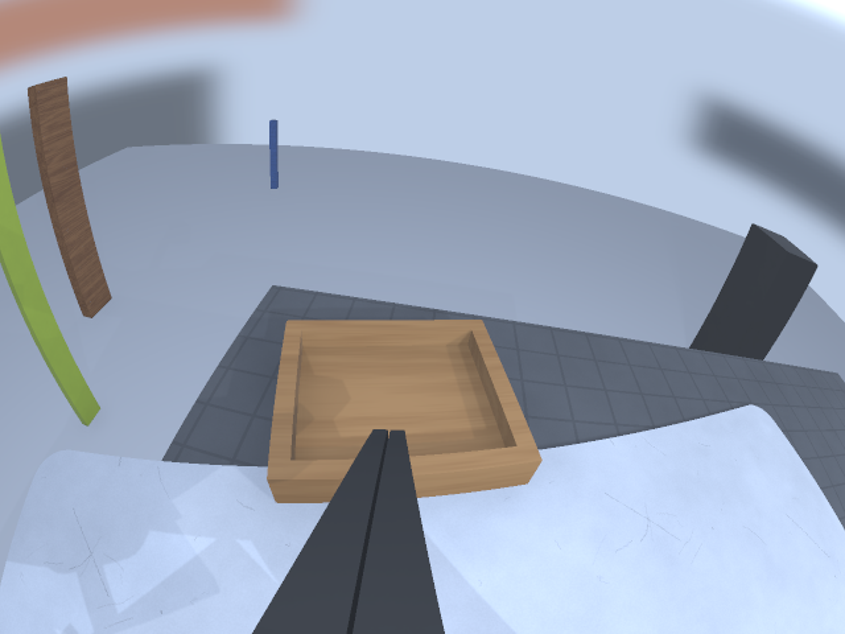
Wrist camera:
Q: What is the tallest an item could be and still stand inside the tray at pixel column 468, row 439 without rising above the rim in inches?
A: 0.4 in.
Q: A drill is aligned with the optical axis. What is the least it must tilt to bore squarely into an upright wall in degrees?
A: 36 degrees.
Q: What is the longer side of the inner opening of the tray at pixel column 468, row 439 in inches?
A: 3.6 in.
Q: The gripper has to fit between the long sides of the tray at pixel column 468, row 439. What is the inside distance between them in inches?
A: 3.0 in.
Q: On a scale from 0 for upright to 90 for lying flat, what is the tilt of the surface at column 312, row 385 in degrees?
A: 90 degrees.
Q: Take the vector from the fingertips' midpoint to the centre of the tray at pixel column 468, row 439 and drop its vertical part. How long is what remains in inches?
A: 1.6 in.
